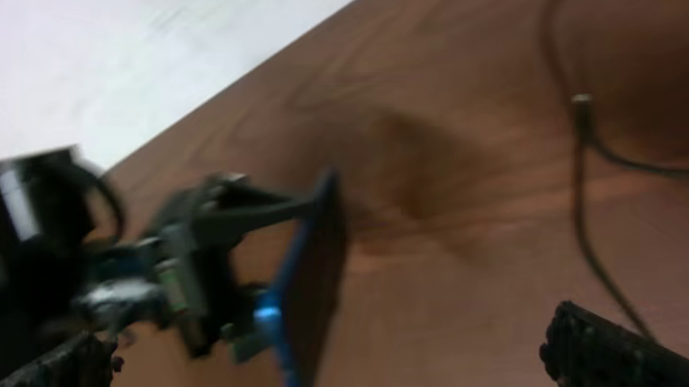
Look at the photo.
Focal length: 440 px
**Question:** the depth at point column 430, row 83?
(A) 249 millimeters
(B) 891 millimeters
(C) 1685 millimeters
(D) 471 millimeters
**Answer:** (D) 471 millimeters

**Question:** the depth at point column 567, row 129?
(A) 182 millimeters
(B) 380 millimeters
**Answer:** (B) 380 millimeters

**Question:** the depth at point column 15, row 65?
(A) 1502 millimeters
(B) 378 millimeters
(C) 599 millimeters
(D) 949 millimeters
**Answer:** (C) 599 millimeters

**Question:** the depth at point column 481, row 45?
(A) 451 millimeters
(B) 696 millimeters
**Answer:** (A) 451 millimeters

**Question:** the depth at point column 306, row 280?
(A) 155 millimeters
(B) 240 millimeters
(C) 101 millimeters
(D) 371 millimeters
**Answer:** (B) 240 millimeters

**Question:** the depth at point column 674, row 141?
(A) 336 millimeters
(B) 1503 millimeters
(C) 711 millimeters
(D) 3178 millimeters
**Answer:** (A) 336 millimeters

